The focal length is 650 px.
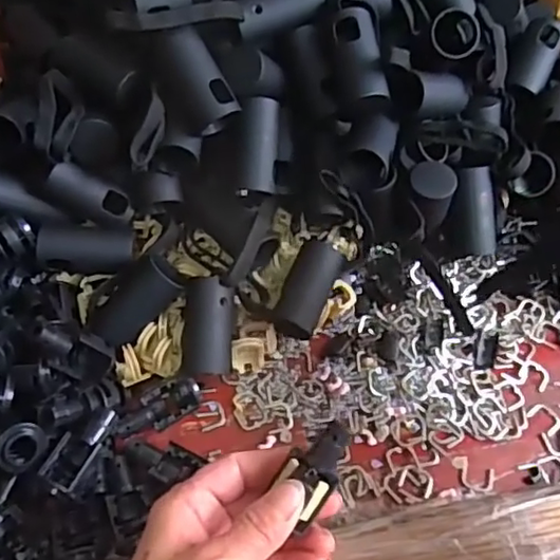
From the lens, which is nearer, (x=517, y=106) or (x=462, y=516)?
(x=462, y=516)

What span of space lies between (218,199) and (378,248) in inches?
4.94

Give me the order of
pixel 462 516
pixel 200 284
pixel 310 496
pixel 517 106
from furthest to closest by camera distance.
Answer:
pixel 517 106 > pixel 200 284 > pixel 462 516 > pixel 310 496

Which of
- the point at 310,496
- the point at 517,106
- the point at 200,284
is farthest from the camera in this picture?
the point at 517,106

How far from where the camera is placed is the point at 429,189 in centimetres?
42.7

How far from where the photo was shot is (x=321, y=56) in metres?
0.416

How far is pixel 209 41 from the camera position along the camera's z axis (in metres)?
0.408

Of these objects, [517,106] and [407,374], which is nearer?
[407,374]

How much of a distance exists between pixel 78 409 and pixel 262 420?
114mm

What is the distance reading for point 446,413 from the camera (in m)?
0.418

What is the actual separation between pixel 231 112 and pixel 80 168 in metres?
0.107

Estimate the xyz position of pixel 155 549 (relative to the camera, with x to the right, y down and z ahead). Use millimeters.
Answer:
(-50, 109, 261)

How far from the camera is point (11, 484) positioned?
1.183ft

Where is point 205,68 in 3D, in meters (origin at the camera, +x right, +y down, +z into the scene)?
(-0.046, -0.130, 0.393)

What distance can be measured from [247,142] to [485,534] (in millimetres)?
271

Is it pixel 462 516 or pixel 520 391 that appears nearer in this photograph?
pixel 462 516

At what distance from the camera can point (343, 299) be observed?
18.06 inches

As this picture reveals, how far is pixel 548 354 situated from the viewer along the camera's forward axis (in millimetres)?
450

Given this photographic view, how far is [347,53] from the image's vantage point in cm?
40.2

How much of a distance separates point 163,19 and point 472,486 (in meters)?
0.332

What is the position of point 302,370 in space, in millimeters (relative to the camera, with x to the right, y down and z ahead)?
(15, 60, 429)

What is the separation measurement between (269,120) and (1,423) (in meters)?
0.241

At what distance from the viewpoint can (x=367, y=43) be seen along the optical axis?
401mm
